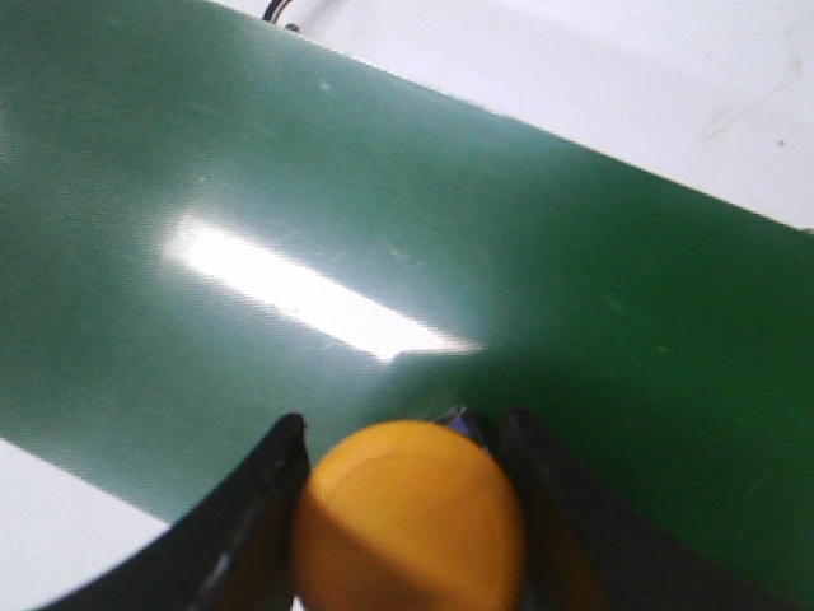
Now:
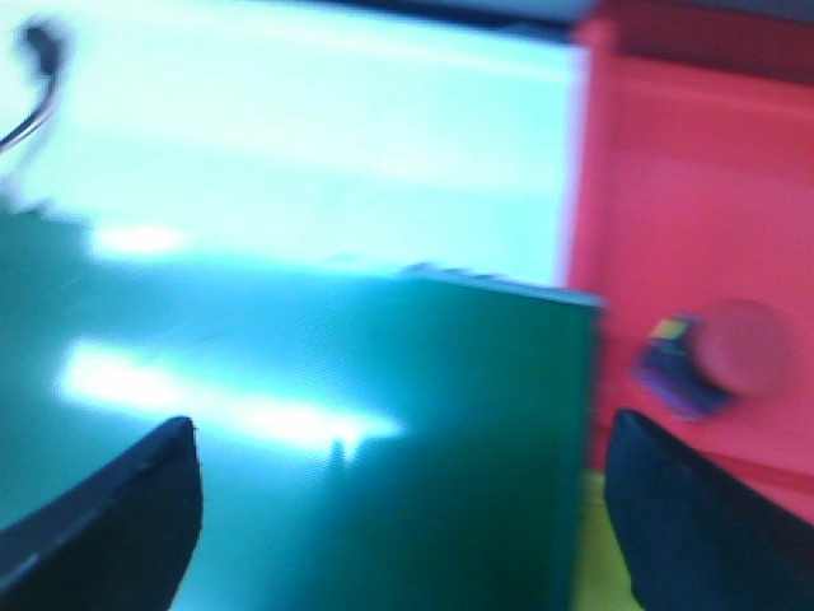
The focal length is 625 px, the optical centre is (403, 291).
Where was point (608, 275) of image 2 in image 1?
out of view
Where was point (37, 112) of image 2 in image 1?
out of view
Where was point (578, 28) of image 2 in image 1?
out of view
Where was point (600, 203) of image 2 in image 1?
out of view
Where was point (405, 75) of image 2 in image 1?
out of view
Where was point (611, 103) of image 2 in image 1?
out of view
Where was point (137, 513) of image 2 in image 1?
on the gripper
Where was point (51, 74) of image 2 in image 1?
out of view
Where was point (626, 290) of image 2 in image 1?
out of view
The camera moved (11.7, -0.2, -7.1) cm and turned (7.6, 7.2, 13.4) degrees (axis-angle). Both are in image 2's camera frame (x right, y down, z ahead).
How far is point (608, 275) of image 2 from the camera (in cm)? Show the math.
Match in image 1: out of view, so can't triangulate
Depth ≈ 33.1 cm
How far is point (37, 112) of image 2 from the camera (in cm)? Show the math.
Match in image 1: out of view, so can't triangulate
Depth ≈ 35.8 cm
